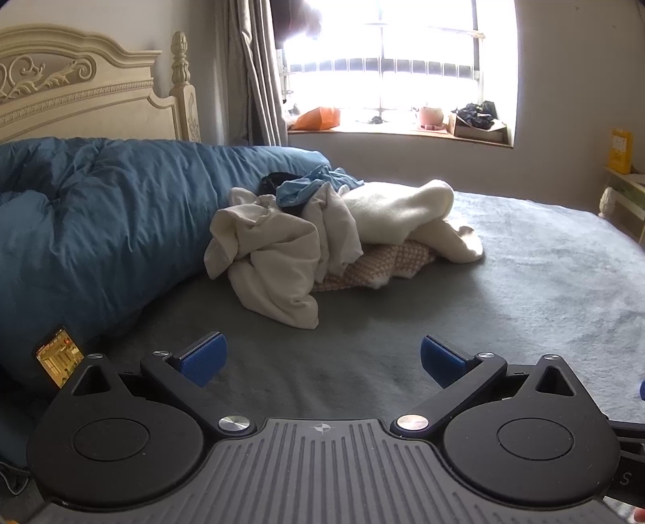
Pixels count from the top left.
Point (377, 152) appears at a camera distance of 1.677 m.
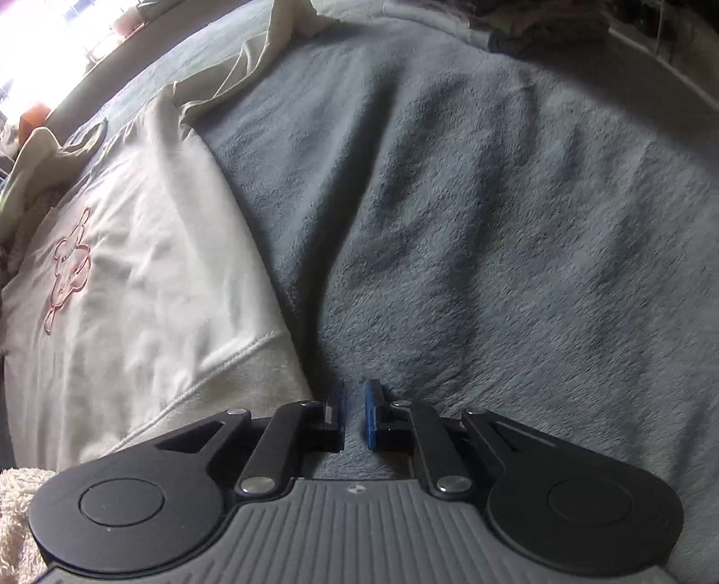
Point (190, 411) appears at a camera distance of 0.178 m.
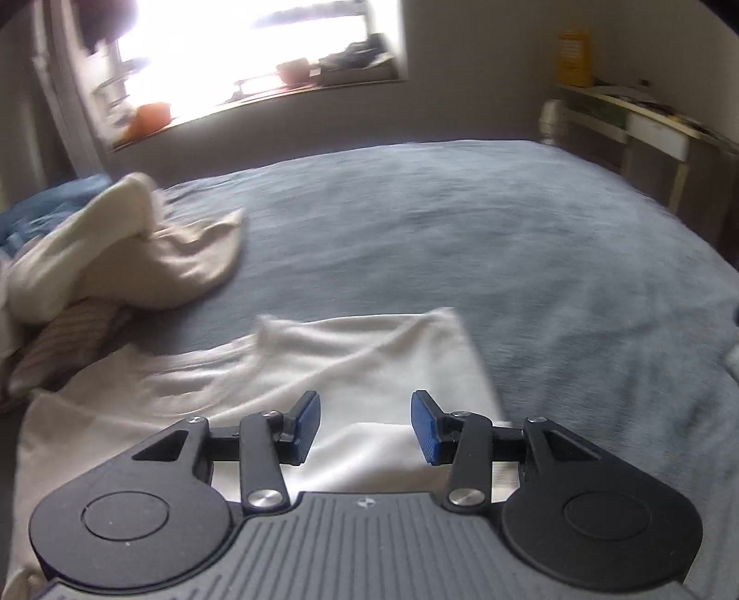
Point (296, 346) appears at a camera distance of 0.293 m.
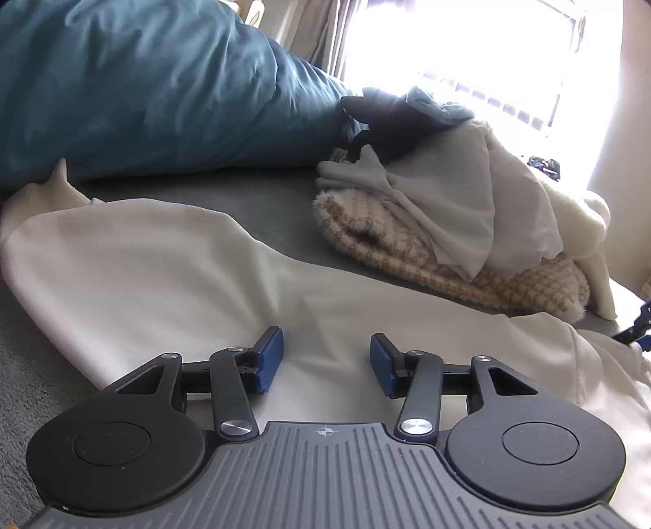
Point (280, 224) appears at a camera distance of 0.247 m.
